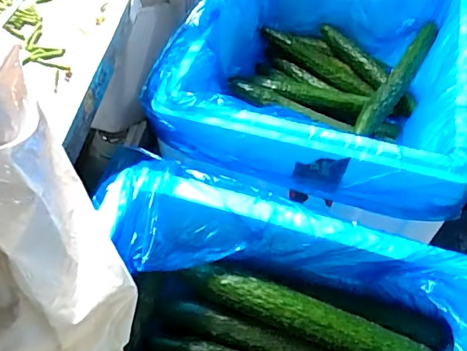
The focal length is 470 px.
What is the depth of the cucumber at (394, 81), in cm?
76.3
